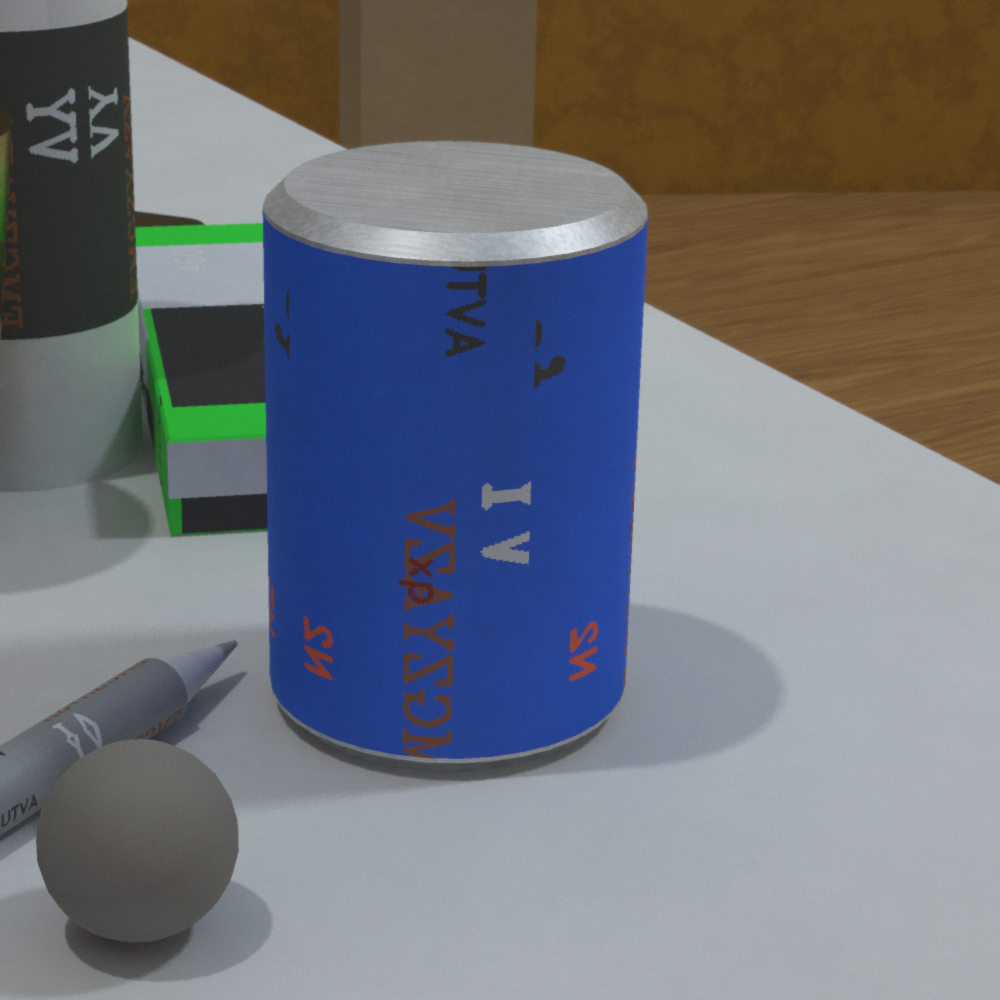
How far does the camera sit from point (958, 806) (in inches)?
18.43

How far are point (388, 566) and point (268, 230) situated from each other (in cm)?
6.7

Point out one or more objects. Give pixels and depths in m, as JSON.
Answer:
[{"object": "can", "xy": [451, 448], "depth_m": 0.445}]

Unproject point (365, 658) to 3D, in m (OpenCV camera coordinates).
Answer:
(-0.026, 0.031, 0.466)

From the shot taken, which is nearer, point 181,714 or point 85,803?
point 85,803

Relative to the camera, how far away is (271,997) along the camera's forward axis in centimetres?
40.4

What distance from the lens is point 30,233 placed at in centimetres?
57.7

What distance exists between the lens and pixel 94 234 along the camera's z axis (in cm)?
58.7

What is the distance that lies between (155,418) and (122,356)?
0.02 m

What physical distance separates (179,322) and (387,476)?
0.699 feet

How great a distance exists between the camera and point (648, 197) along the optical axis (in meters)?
3.87

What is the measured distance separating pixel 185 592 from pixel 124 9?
14.5 cm

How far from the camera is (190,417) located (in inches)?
22.93

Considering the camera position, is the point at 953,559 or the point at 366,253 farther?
the point at 953,559

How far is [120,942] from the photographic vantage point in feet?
1.37

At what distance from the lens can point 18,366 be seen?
589mm

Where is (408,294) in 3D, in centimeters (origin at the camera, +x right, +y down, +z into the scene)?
(-1.6, -3.7, 43.5)

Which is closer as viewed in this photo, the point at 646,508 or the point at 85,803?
the point at 85,803
